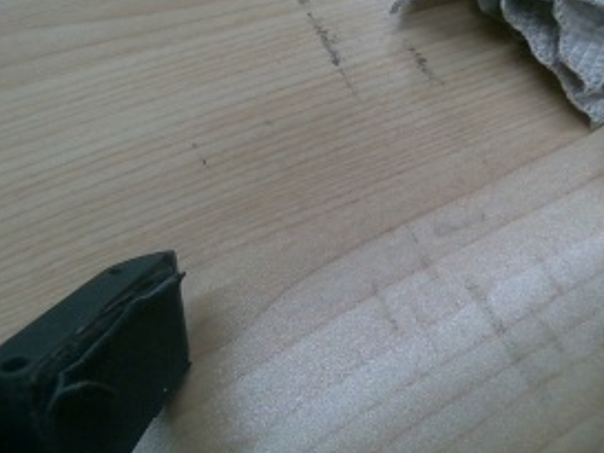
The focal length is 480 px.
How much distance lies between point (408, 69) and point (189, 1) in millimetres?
71

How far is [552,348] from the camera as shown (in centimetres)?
9.2

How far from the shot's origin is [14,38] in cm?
15.3

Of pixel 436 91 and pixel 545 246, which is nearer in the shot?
pixel 545 246

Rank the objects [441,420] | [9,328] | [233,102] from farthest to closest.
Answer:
[233,102] > [9,328] > [441,420]

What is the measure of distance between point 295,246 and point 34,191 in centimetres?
6.6

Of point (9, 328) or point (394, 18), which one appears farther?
point (394, 18)

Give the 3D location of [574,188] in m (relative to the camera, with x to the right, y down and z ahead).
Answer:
(0.065, -0.009, 0.108)

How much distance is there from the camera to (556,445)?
0.083 metres

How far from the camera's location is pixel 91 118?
135 millimetres

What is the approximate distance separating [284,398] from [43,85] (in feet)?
0.359

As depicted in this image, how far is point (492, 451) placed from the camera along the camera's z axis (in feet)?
0.278

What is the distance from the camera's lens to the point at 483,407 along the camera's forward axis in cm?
8.8

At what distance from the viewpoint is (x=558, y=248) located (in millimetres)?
101

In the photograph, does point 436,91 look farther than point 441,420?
Yes

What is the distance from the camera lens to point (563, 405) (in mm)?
86

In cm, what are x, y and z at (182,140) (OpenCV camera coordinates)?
(-3.0, -2.2, 12.8)

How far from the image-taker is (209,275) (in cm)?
10.9

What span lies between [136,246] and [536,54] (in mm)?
111

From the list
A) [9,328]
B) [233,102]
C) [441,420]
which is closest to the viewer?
[441,420]

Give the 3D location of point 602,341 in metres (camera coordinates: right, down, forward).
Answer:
(0.062, 0.024, 0.091)

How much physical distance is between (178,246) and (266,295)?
2.4 cm
